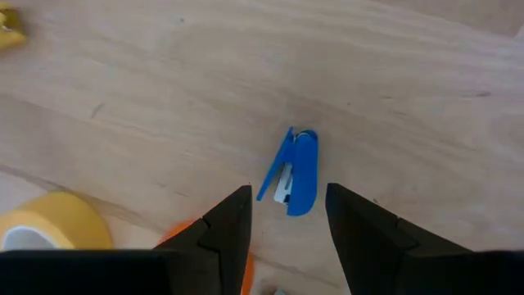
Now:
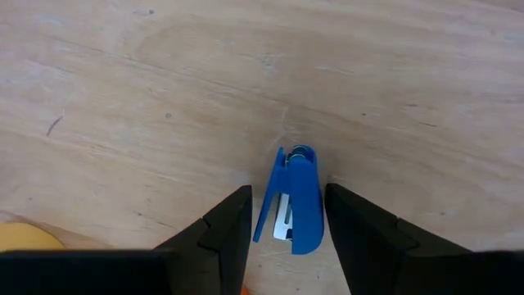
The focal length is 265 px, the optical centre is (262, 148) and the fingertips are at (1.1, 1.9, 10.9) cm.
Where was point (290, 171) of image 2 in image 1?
[296, 146]
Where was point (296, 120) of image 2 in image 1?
[295, 108]
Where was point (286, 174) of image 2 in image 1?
[293, 148]
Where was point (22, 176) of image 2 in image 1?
[68, 152]
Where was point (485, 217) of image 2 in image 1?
[447, 192]
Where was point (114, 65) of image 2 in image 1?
[150, 61]
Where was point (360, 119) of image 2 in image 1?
[346, 108]
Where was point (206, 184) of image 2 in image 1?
[220, 160]
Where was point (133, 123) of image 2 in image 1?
[162, 109]
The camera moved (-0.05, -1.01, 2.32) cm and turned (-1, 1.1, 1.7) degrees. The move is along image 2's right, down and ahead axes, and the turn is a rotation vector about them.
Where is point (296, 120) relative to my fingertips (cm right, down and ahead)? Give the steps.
Match in image 1: (295, 108)
Lens distortion: small
Without the rotation = (295, 108) rotated by (1, -1.1, -1.7) degrees = (289, 102)
Disparity in y = 102 - 120 = -18 px
Pixels from centre = 102 - 148 = -46 px
Depth = (focal length · move down - pixels from centre · move ahead) / disparity = (265 · (-1.01) - (-46) · 2.32) / (-18) = (-267.65 - (-106.72)) / (-18) = -160.93 / (-18) = 8.9 cm
Right of the camera = (x - centre x) · depth / focal length = (296 - 262) · 8.9 / 265 = 1.1 cm
Down from the camera = (y - centre y) · depth / focal length = (120 - 148) · 8.9 / 265 = -0.9 cm
From the fingertips = (right, down, depth) - fingertips = (1.1, -0.9, 8.9) - (1.1, 1.9, 10.9) = (0.0, -2.8, -2.0) cm
Between the fingers? no
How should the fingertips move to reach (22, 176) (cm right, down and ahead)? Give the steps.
Match in image 1: (68, 152)
Lens distortion: small
Without the rotation = (68, 152) rotated by (1, -1.1, -1.7) degrees = (60, 153)
Disparity in x = 60 - 22 = 38 px
Pixels from centre = 60 - 262 = -202 px
Depth = (focal length · move right - pixels from centre · move ahead) / disparity = (265 · (-0.05) - (-202) · 2.32) / 38 = (-13.25 - (-468.64)) / 38 = 455.39 / 38 = 12.0 cm
Right of the camera = (x - centre x) · depth / focal length = (22 - 262) · 12.0 / 265 = -10.9 cm
Down from the camera = (y - centre y) · depth / focal length = (176 - 148) · 12.0 / 265 = 1.3 cm
From the fingertips = (right, down, depth) - fingertips = (-10.9, 1.3, 12.0) - (1.1, 1.9, 10.9) = (-12.0, -0.6, 1.1) cm
Between the fingers? no
